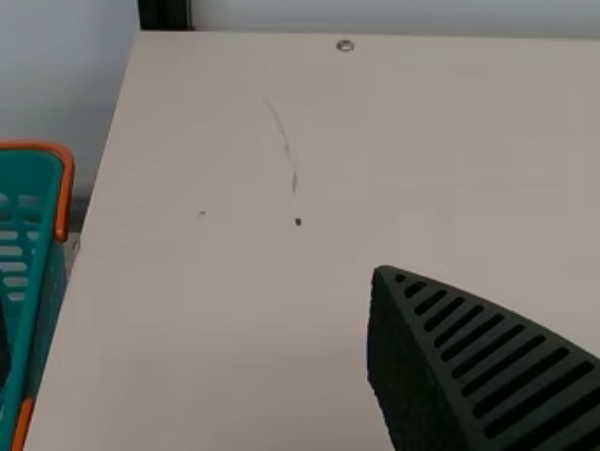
**Question:** is the point at (70, 83) more distant from the lens than the point at (326, 205)
(Y/N)
**Answer:** Y

**Question:** Estimate the distance that separates the point at (70, 83) and the point at (303, 285). Report lengths in cm. Say it as you would aloud.
**Answer:** Thirty-nine centimetres

**Question:** depth of the point at (495, 11) relative to the point at (352, 275), how much more
Report lengths in cm. Say it as you would aloud.
**Answer:** Twenty-four centimetres

**Question:** The point at (550, 6) or the point at (460, 83), which one's closer?
**Answer:** The point at (460, 83)

**Question:** depth of the point at (303, 285)
Report lengths in cm. Say it as you would aloud.
**Answer:** Thirty-eight centimetres

**Question:** What's the distance between the point at (550, 6) and the point at (326, 205) in cm? Say it as you would aloud.
**Answer:** Thirty-three centimetres

